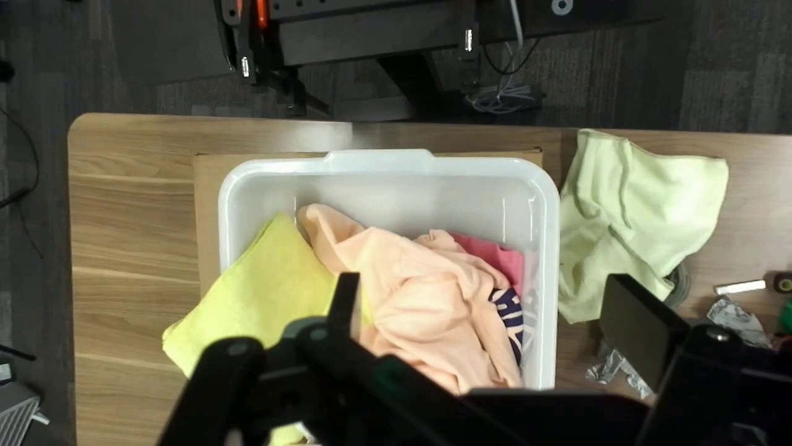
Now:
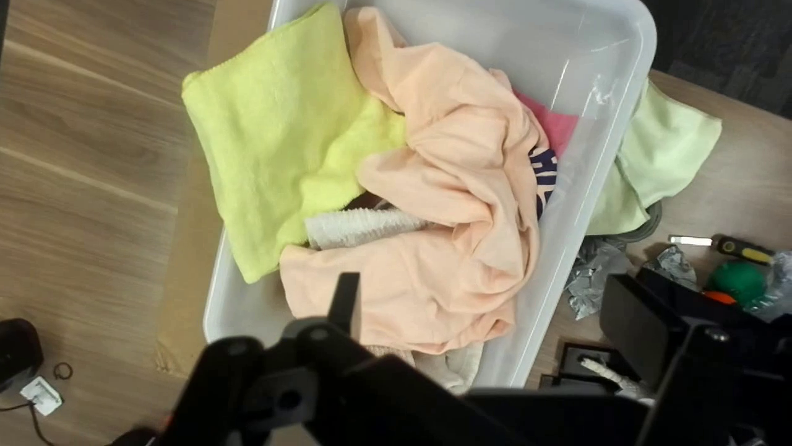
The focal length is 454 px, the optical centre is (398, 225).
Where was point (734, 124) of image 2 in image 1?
[740, 156]
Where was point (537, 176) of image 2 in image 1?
[503, 319]
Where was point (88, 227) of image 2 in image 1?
[162, 406]
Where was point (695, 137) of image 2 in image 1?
[703, 183]
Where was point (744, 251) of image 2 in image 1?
out of view
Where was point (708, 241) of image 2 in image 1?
[761, 284]
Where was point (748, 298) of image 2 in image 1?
out of view
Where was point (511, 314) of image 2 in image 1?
out of view
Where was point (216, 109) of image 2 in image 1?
[191, 355]
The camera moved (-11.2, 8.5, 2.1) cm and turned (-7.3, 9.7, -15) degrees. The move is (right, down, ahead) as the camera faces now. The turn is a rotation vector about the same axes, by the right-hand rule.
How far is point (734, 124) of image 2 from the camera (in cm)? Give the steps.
Match in image 1: (740, 156)
Lens distortion: small
With the camera's turn undone = (740, 156) rotated by (7.3, -9.7, 15) degrees = (649, 181)
Shift in x = 649 − 734 = -85 px
Pixels from centre = 649 − 398 = 251 px
Depth = (focal length × move right − pixels from centre × move ahead) / shift = (454 × (-11.2) − 251 × 2.1) / (-85) = (-5084.8 − 527.1) / (-85) = -5611.9 / (-85) = 66.0 cm
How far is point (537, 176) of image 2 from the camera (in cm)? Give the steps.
Match in image 1: (503, 319)
Lens distortion: small
With the camera's turn undone = (503, 319) rotated by (7.3, -9.7, 15) degrees = (405, 272)
Shift in x = 405 − 537 = -132 px
Pixels from centre = 405 − 398 = 7 px
Depth = (focal length × move right − pixels from centre × move ahead) / shift = (454 × (-11.2) − 7 × 2.1) / (-132) = (-5084.8 − 14.7) / (-132) = -5099.5 / (-132) = 38.6 cm
